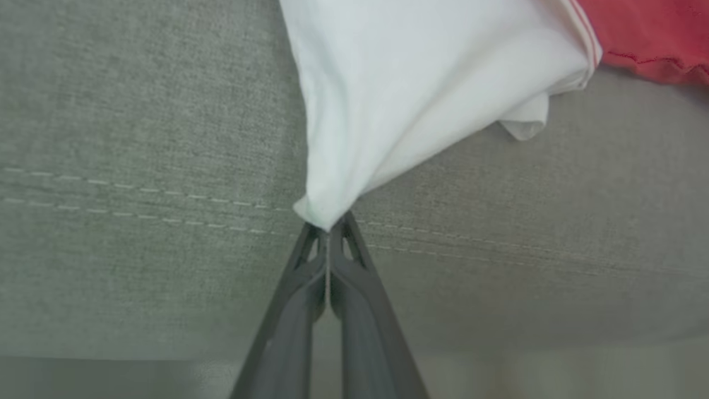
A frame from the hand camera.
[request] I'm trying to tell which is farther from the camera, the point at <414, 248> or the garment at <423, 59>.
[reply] the point at <414, 248>
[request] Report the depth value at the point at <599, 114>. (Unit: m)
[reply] 0.179 meters
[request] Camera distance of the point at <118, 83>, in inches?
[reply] 3.6 inches
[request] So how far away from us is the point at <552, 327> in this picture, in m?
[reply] 0.183 meters
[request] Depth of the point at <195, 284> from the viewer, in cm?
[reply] 11.1 centimeters
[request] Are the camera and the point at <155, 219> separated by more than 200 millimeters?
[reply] no
